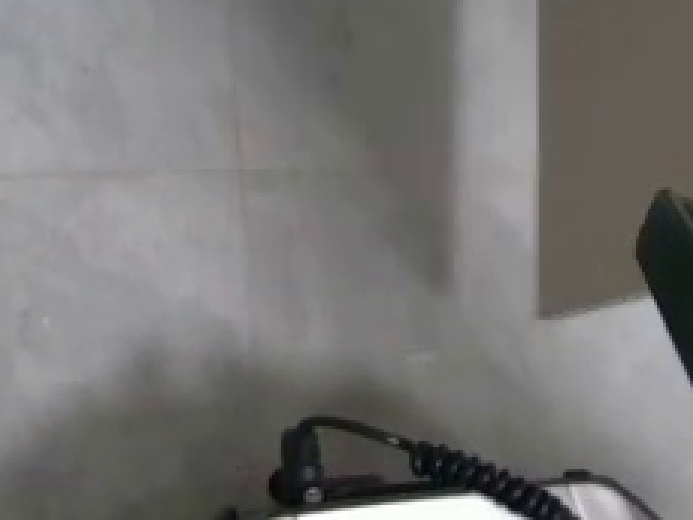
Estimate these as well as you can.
The distance from the camera to the surface at (328, 337) is 858 mm.
The surface at (31, 515) lies at roughly 753 mm from the camera.
The depth of the surface at (506, 213) is 936 mm.
